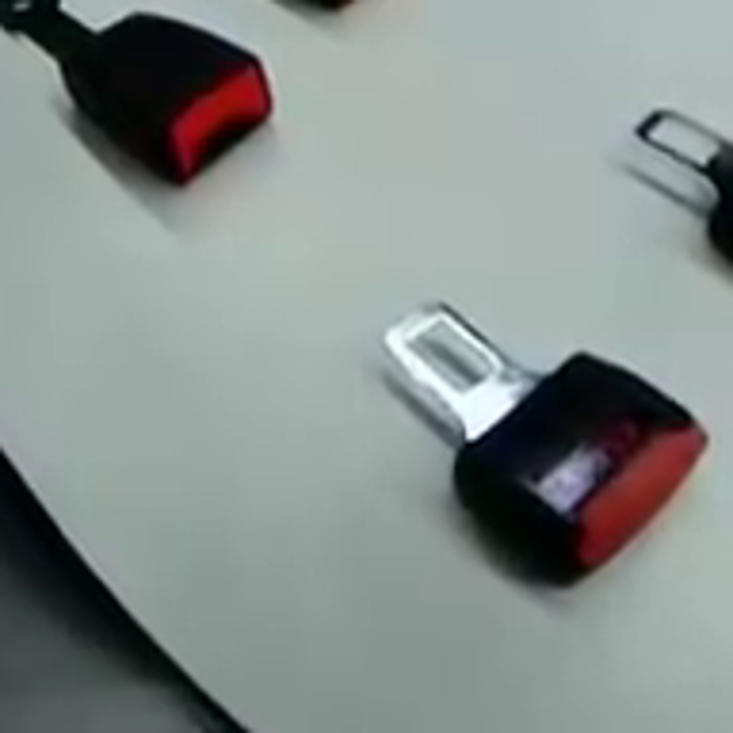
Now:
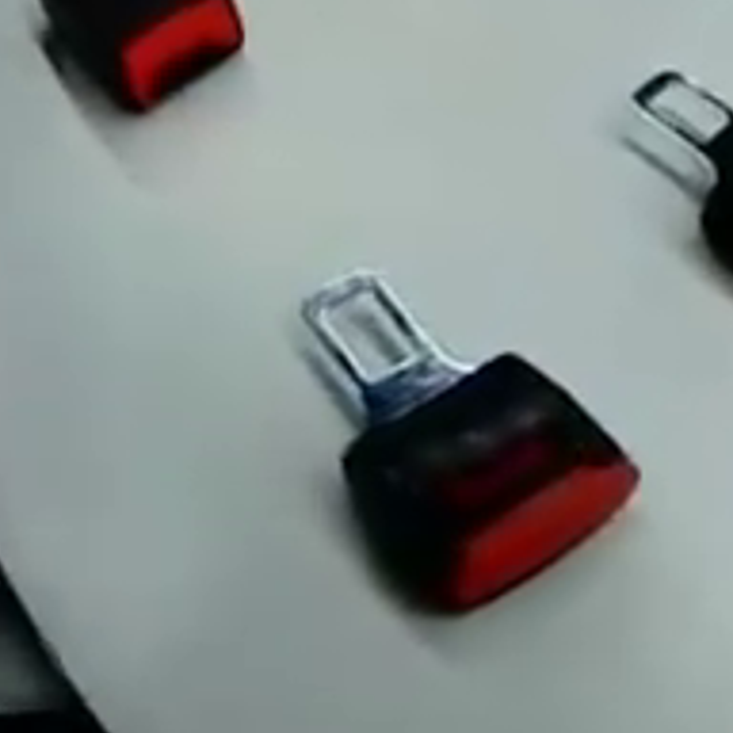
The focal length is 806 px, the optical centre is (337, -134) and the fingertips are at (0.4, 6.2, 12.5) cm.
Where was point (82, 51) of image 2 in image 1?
[118, 130]
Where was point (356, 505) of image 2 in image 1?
[463, 498]
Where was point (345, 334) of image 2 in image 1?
[425, 356]
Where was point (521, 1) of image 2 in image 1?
[514, 57]
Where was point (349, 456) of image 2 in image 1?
[451, 457]
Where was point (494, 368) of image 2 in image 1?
[571, 367]
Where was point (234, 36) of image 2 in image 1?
[264, 106]
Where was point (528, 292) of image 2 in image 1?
[568, 301]
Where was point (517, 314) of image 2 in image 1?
[566, 325]
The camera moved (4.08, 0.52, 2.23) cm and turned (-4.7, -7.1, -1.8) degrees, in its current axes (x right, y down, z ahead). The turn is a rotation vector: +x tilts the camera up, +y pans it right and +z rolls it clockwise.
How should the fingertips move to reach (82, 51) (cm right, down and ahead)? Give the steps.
In image 1: (118, 130)
Lens distortion: significant, but it mostly cancels in the depth
Corrected for the turn = (118, 130) rotated by (4.7, 7.1, 1.8) degrees = (219, 48)
Disparity in x = 219 - 82 = 137 px
Pixels from centre = 219 - 337 = -118 px
Depth = (focal length × move right - pixels from centre × move ahead) / disparity = (806 × 4.08 - (-118) × 2.23) / 137 = (3288.48 - (-263.14)) / 137 = 3551.62 / 137 = 25.9 cm
Right of the camera ≈ -8.7 cm
Down from the camera ≈ 6.3 cm
Offset = (right, down, depth) - fingertips = (-8.7, 6.3, 25.9) - (0.4, 6.2, 12.5) = (-9.1, 0.1, 13.4) cm
Between the fingers? no
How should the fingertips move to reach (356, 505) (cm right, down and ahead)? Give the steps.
In image 1: (463, 498)
Lens distortion: too large to triangulate
Depth ≈ 13.5 cm
Right of the camera ≈ 0.4 cm
Down from the camera ≈ 14.0 cm
Offset = (right, down, depth) - fingertips = (0.4, 14.0, 13.5) - (0.4, 6.2, 12.5) = (0.0, 7.8, 1.0) cm
Between the fingers? no
